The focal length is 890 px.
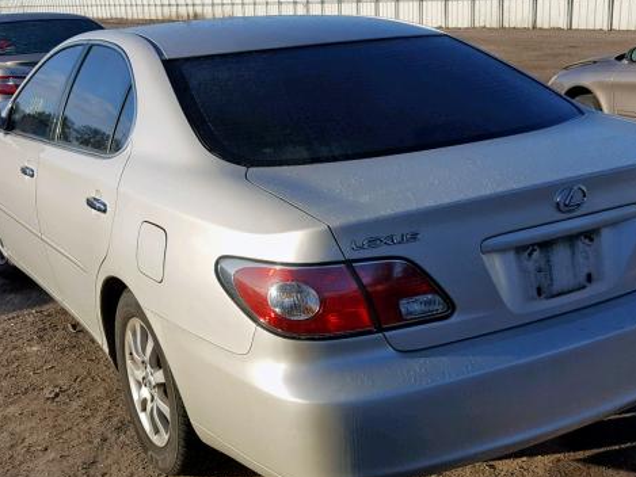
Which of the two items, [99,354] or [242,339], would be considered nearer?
[242,339]

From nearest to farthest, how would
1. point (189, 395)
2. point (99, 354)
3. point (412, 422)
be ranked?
point (412, 422) → point (189, 395) → point (99, 354)

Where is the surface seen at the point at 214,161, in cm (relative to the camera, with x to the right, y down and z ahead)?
(-34, -25, 300)

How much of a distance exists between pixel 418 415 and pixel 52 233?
7.46ft

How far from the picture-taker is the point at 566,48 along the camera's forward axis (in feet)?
76.0

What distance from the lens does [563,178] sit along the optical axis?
8.82 feet

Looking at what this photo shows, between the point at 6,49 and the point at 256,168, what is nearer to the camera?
the point at 256,168

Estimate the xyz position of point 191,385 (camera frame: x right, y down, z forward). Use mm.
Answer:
(-398, 466, 2846)

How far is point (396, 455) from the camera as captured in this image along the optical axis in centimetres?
248

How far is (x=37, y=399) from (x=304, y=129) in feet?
6.40

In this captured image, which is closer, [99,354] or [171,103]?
[171,103]

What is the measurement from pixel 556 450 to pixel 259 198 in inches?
61.9

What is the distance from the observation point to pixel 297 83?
341cm

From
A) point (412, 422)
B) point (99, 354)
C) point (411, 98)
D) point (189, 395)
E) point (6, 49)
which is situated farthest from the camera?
point (6, 49)

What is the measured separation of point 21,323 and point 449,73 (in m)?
2.93

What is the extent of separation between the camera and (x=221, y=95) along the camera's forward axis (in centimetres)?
332

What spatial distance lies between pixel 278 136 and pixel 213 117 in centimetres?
26

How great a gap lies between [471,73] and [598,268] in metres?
1.25

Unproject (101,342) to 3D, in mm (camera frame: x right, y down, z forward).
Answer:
(-897, 430, 3746)

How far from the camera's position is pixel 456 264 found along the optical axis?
2512 mm

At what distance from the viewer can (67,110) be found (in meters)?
4.20

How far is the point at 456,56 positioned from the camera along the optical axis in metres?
3.84

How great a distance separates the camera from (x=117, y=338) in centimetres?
350
